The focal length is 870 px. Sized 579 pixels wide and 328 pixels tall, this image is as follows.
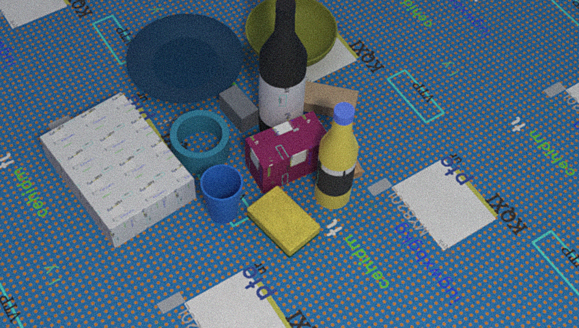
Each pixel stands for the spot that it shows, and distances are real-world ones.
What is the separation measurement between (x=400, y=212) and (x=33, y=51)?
72.9cm

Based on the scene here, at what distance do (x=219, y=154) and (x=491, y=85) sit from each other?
0.524 metres

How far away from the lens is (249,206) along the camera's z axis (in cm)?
139.8

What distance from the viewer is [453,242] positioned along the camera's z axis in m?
1.405

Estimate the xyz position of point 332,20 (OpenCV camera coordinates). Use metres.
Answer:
(0.080, -0.263, 1.596)

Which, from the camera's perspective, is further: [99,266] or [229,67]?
[229,67]

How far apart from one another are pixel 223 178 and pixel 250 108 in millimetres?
157

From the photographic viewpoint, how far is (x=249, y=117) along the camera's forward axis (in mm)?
1486

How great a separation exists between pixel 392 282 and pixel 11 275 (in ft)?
1.944

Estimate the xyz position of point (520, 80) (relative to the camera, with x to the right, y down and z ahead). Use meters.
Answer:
(0.424, -0.152, 1.595)

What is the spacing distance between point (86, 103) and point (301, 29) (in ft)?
1.383

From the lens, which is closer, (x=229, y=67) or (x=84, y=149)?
(x=84, y=149)

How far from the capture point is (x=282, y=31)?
4.262ft

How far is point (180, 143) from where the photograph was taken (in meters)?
1.492

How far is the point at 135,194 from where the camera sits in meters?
1.362

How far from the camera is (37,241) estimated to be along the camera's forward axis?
1.379 meters

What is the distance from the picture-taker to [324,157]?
4.335 feet

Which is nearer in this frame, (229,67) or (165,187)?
(165,187)

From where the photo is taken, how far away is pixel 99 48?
63.06 inches

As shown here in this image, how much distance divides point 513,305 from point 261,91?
52.2cm

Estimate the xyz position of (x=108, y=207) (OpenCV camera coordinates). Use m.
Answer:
(-0.280, 0.067, 1.347)
